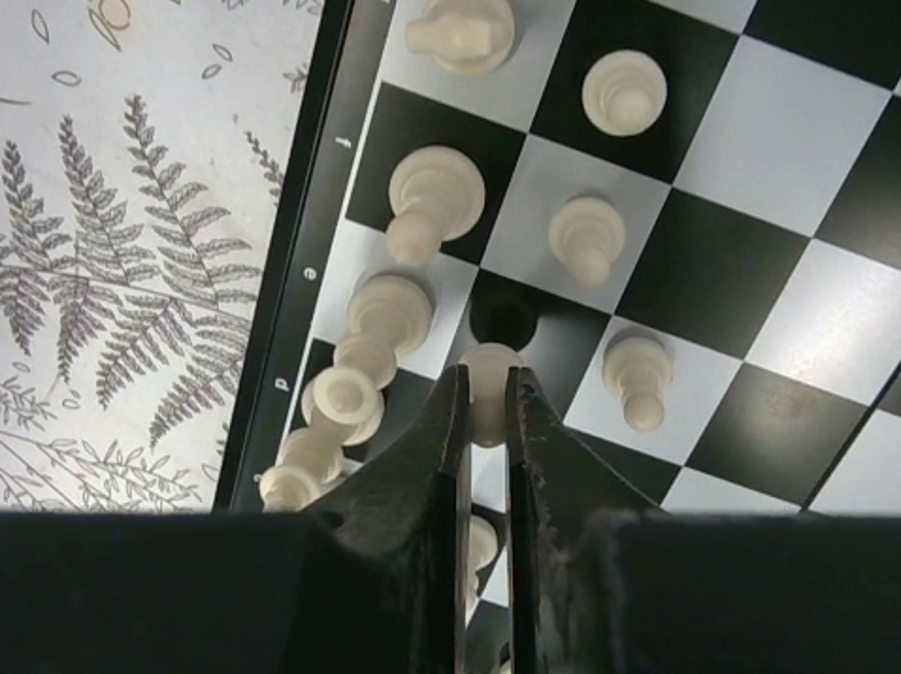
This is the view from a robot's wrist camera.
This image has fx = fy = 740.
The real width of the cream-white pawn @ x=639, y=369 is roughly 1.4 cm.
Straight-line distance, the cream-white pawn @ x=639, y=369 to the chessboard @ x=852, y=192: 5.7 cm.
